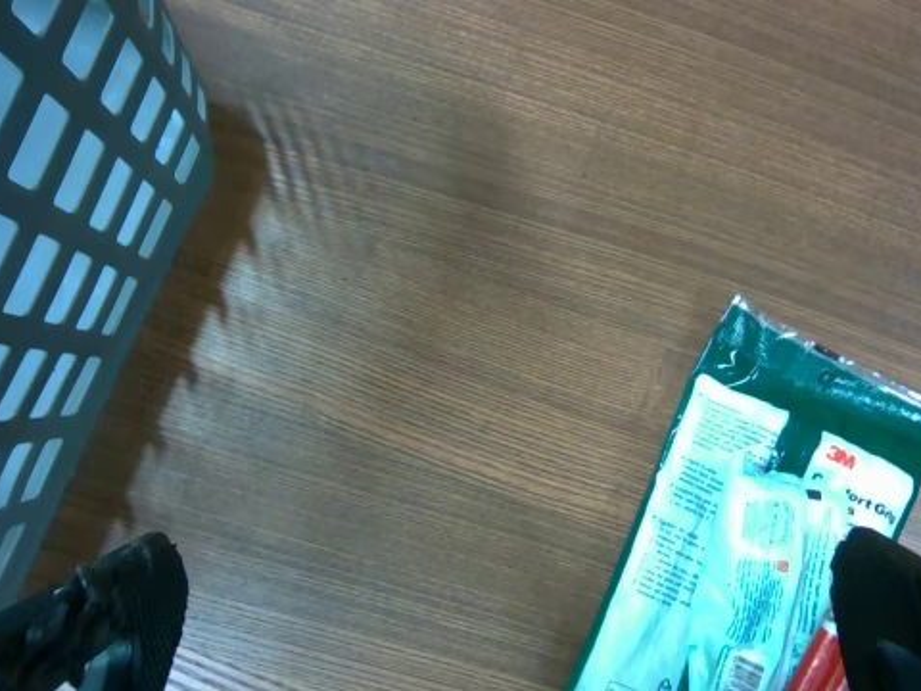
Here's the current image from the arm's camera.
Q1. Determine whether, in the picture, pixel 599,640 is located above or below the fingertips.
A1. Below.

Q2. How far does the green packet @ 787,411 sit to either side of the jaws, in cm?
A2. Right by 14.5 centimeters.

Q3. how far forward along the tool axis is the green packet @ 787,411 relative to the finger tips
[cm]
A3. Approx. 20.4 centimeters.

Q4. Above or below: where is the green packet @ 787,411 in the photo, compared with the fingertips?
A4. Above.

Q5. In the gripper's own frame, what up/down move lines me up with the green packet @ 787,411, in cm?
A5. Down by 10.0 centimeters.

